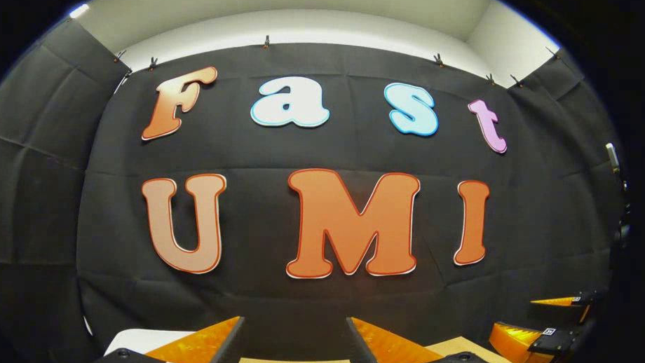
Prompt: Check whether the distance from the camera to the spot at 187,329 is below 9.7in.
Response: nope

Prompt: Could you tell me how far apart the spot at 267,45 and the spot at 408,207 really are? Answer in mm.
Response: About 831mm apart.

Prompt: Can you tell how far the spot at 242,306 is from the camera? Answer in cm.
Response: Roughly 49.5cm.

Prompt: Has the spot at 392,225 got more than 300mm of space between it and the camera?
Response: yep

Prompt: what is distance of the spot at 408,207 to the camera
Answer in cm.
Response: 58.3cm, roughly.

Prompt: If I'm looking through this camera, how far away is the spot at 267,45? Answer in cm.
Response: I'd estimate 72.3cm.

